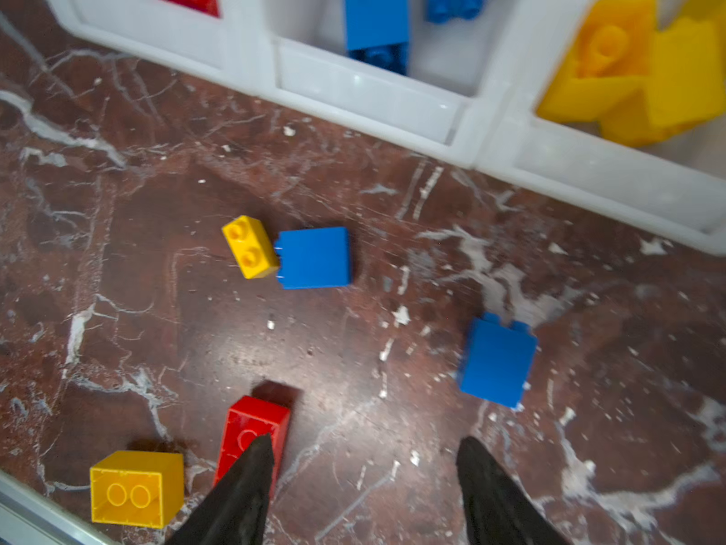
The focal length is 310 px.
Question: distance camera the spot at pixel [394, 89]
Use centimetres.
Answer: approximately 14.1 centimetres

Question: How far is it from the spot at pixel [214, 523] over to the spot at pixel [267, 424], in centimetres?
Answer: approximately 11.6 centimetres

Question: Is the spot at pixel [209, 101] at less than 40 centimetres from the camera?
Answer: yes

